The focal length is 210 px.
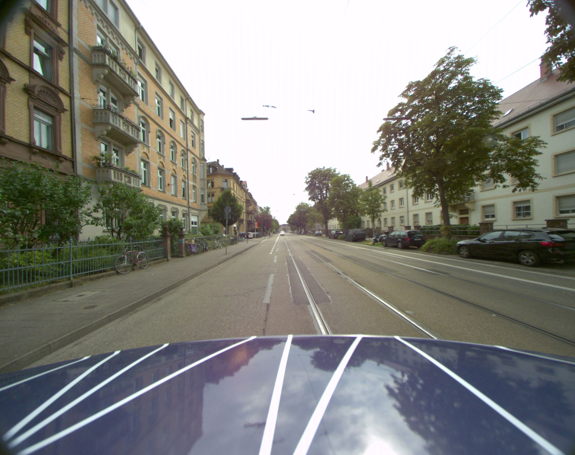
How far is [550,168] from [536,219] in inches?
149

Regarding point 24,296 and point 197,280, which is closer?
point 24,296

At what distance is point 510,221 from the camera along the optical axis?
1780 cm

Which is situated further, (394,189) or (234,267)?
(394,189)

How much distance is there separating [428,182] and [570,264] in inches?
290

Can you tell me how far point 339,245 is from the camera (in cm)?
2297

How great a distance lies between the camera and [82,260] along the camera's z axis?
293 inches

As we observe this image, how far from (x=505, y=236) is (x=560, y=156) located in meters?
13.0

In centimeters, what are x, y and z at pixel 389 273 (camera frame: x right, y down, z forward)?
(391, 176, 780)

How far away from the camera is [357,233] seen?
2661 cm

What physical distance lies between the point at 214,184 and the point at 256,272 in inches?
1793

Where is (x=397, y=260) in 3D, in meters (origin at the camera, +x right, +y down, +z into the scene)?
(5.91, 1.78, 10.94)

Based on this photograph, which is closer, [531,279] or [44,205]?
[531,279]

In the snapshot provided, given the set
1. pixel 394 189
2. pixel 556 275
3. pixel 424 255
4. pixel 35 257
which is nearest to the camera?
pixel 35 257

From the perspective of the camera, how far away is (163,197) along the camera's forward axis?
21.4m

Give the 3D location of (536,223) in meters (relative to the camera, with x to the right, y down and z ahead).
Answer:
(19.59, -0.32, 15.91)

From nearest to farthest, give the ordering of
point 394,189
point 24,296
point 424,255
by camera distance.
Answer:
point 24,296 < point 424,255 < point 394,189

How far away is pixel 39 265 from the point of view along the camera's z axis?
6.37m

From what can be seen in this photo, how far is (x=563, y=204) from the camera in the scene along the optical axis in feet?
47.4

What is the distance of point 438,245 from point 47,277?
18084 millimetres

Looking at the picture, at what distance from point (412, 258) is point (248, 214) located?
2572 inches

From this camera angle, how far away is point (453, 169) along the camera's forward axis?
1100 cm

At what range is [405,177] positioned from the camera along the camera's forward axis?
1560cm
